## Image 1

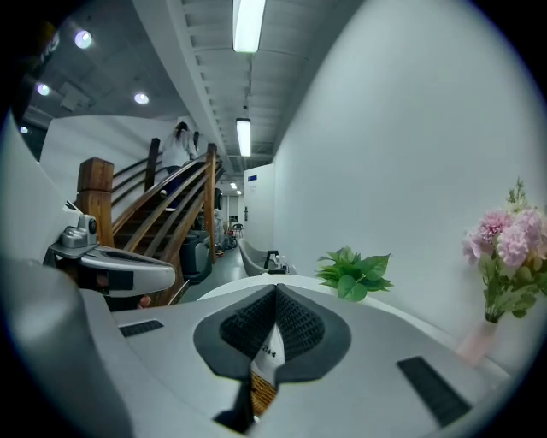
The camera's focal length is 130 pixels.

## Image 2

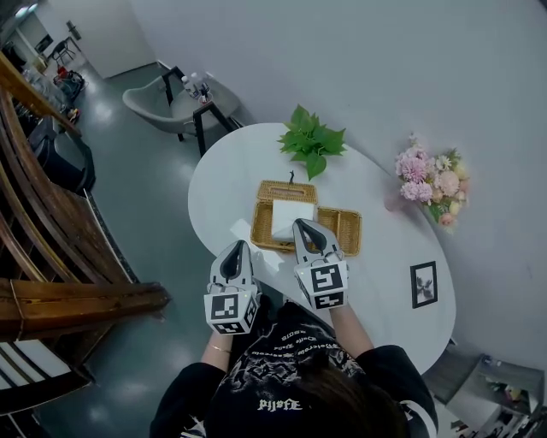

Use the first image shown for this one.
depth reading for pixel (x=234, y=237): 3.54 m
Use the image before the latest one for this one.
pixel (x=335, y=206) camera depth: 0.67 m
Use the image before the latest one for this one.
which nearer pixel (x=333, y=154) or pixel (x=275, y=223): Pixel (x=333, y=154)
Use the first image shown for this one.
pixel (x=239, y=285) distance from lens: 0.47 m
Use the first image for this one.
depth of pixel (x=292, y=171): 1.46 m
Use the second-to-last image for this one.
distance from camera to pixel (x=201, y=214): 2.31 m
